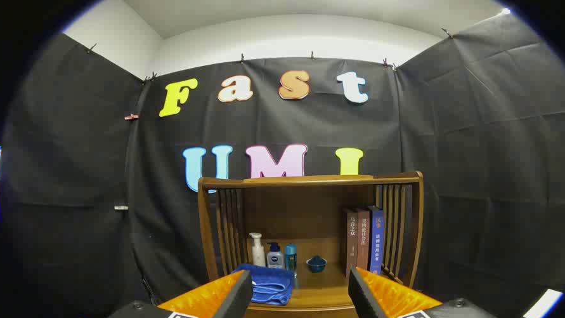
Guess how far the surface at 273,87 is from the lens.

1.31 meters

Which one is closer to the lens, the surface at 233,154 or the surface at 172,78, in this image?

the surface at 233,154

More than 2 meters between the camera and the surface at 181,195? (Y/N)

N

Would you say the surface at 244,106 sits under 0.5 meters away from the camera? (Y/N)

N

What depth would a depth sensor at the camera report for the surface at 256,139?

1.21 meters

